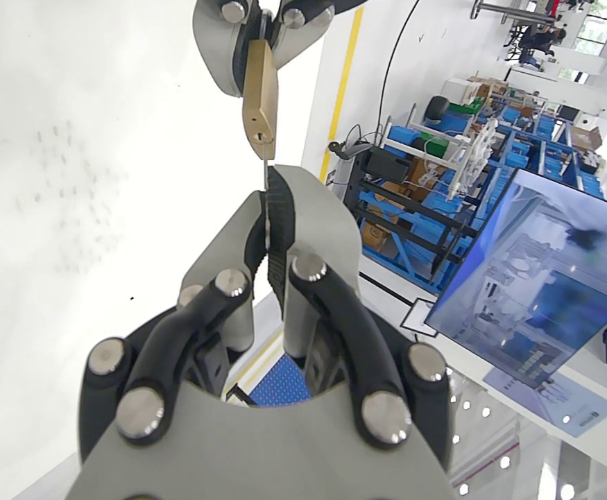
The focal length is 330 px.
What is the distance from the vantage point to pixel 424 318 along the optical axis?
2.97m

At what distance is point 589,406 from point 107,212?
3.78 meters

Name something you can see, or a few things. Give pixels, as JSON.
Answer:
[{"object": "keyhole", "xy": [260, 136]}, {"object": "brass padlock", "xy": [260, 100]}, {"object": "key", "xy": [266, 171]}]

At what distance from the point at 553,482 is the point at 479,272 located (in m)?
7.04

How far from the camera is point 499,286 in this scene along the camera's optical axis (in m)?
2.23

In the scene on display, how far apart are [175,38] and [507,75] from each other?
25.437 feet

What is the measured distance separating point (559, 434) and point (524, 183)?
260.4 centimetres

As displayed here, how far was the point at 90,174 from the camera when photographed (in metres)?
0.24

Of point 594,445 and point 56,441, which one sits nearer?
point 56,441

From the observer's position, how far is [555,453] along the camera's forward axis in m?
6.72

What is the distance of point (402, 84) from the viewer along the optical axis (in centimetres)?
301.0

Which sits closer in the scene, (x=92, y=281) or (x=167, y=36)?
(x=167, y=36)

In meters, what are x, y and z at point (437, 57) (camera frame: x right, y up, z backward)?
(1.500, 2.087, -3.493)

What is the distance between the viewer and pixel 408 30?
2503mm

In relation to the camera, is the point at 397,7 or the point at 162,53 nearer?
the point at 162,53

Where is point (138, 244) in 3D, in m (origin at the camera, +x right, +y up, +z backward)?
(-0.170, 0.003, -0.331)

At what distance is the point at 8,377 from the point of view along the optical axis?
11.32 inches

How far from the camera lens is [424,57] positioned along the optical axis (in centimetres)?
317.7
